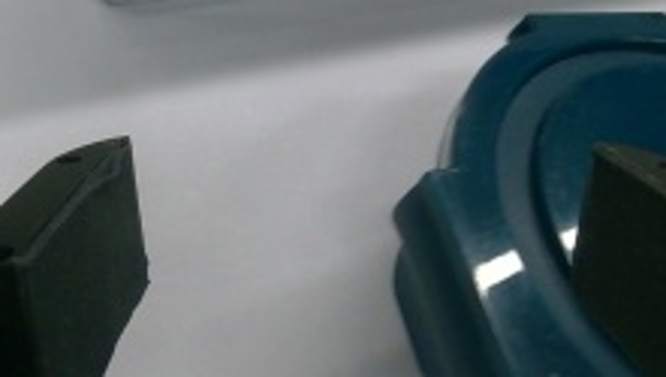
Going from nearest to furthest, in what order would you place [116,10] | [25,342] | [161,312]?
[25,342] < [161,312] < [116,10]

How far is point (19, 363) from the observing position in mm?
73

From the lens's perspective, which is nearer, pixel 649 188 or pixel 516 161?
pixel 649 188

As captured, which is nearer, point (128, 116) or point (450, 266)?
point (450, 266)

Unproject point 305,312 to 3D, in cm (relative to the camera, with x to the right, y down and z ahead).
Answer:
(-0.8, 3.6, 19.2)

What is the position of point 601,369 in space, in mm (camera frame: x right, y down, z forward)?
(51, 34, 124)

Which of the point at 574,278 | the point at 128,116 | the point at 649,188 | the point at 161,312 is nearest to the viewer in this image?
the point at 649,188

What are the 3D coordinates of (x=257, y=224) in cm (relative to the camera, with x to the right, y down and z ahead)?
(-2.4, 1.1, 20.6)

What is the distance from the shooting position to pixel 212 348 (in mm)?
179

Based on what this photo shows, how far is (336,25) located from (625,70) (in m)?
0.123

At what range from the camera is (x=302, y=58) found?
25.5 cm

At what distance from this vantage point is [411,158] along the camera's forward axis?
0.776 ft

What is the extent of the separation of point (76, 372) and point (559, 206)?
0.350 feet

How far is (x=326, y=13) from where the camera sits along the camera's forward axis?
275 mm

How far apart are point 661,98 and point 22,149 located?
0.189m

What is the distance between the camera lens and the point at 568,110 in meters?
0.168

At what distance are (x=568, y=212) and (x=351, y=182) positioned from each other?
91 millimetres

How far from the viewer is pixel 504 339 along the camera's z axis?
0.124m

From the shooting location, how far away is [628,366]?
0.125 m

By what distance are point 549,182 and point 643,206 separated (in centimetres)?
5.7

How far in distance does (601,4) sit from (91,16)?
0.778 feet

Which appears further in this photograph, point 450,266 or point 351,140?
point 351,140

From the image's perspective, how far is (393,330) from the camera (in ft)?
0.639
